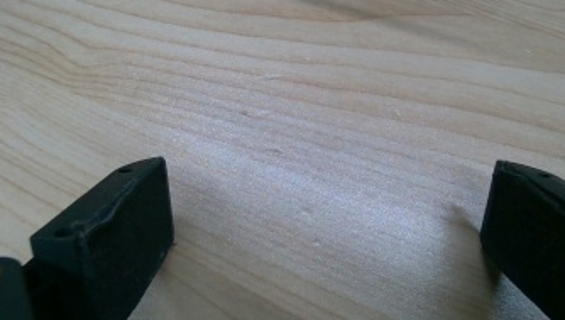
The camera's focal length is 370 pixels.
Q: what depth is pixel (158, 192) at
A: 0.083 m.
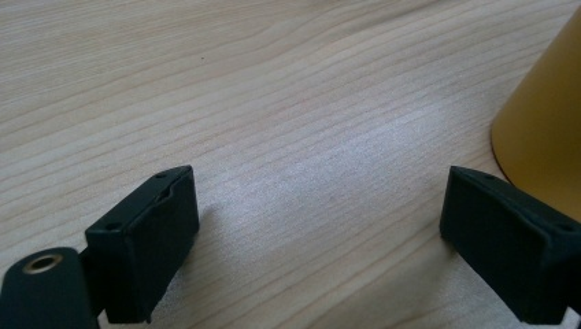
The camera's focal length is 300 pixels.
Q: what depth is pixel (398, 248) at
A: 0.098 m.
